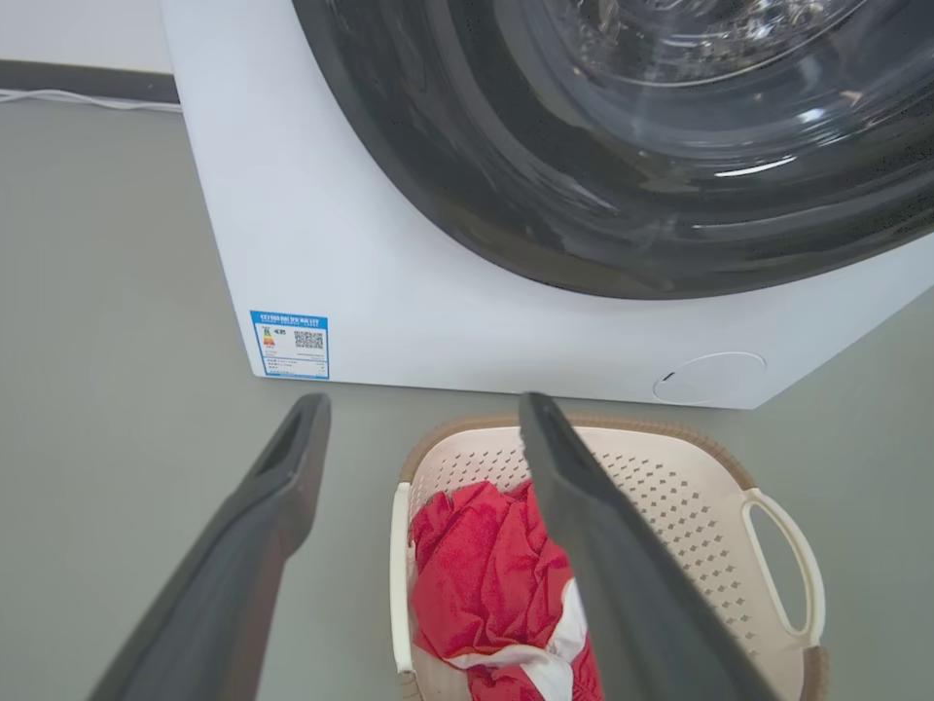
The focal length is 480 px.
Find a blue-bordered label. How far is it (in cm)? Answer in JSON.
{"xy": [293, 334], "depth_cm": 45.7}
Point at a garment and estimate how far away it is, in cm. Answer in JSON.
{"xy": [496, 600], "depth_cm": 38.9}
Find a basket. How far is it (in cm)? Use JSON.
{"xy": [678, 475], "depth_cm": 41.8}
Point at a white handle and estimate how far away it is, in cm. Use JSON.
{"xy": [756, 499], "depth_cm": 36.4}
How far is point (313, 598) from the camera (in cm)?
41.7
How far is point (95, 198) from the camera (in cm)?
66.8
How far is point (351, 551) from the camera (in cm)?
44.3
